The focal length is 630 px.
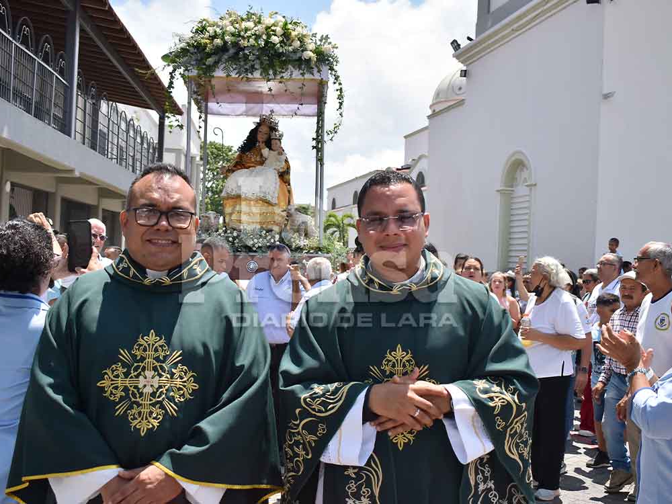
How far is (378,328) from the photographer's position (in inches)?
94.9

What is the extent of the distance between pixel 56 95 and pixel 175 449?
43.4ft

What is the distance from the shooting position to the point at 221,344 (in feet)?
7.84

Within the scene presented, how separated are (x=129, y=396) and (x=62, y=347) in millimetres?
311

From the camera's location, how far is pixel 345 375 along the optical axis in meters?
2.39

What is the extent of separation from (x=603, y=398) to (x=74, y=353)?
5160mm

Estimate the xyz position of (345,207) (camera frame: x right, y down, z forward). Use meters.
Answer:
(0.67, -3.31, 47.32)

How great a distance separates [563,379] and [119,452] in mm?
3910

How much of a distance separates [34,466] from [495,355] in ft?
5.60

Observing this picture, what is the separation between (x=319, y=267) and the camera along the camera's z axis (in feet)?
19.1

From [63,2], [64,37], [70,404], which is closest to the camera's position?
[70,404]

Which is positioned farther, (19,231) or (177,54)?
(177,54)

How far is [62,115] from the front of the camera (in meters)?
12.7

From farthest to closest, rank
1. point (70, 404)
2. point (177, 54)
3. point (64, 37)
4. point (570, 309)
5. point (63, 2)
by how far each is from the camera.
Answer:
point (64, 37) > point (63, 2) > point (177, 54) > point (570, 309) > point (70, 404)

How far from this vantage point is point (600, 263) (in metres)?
7.26

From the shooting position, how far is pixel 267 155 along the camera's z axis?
10.1 metres

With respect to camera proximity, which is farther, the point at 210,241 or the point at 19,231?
the point at 210,241

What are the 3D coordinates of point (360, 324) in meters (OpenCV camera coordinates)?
(0.09, 0.28, 2.42)

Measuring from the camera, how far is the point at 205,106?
1071cm

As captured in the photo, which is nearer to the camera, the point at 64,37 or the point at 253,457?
the point at 253,457

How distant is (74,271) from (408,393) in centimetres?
283

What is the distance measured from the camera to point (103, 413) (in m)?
2.27

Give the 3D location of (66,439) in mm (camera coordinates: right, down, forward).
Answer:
(-938, 653, 2160)
